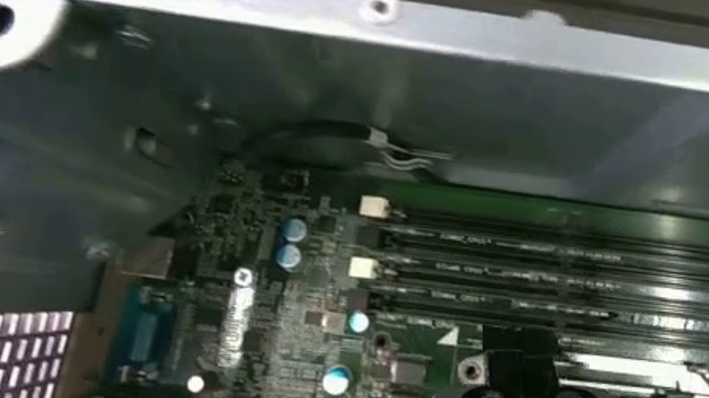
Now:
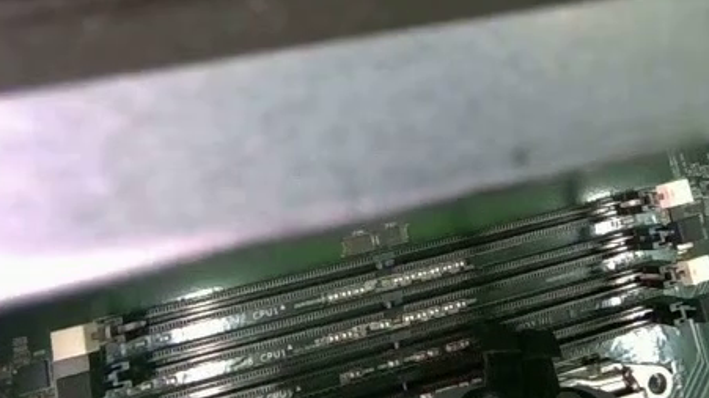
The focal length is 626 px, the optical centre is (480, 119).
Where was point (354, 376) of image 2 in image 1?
[522, 305]
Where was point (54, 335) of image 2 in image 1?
[364, 198]
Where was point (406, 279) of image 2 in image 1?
[577, 253]
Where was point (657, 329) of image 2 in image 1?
out of view
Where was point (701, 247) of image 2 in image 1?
out of view
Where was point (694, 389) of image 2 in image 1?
out of view
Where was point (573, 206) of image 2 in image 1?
out of view
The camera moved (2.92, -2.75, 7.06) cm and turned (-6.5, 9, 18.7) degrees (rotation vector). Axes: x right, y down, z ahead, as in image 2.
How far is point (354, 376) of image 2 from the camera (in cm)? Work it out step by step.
In image 1: (522, 305)
Lens distortion: small
With the camera's turn undone = (522, 305) rotated by (6.5, -9, -18.7) degrees = (470, 224)
Shift in y = 224 − 376 = -152 px
Pixels from centre = 224 − 119 = 105 px
Depth = (focal length × move down − pixels from centre × move ahead) ÷ shift = (626 × (-2.75) − 105 × 7.06) ÷ (-152) = (-1721.5 − 741.3) ÷ (-152) = -2462.8 ÷ (-152) = 16.2 cm
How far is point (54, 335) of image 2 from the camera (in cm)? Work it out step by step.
In image 1: (364, 198)
Lens distortion: small
With the camera's turn undone = (364, 198) rotated by (6.5, -9, -18.7) degrees = (283, 179)
Shift in x = 283 − 54 = 229 px
Pixels from centre = 283 − 480 = -197 px
Depth = (focal length × move right − pixels from centre × move ahead) ÷ shift = (626 × 2.92 − (-197) × 7.06) ÷ 229 = (1827.92 − (-1390.82)) ÷ 229 = 3218.74 ÷ 229 = 14.1 cm
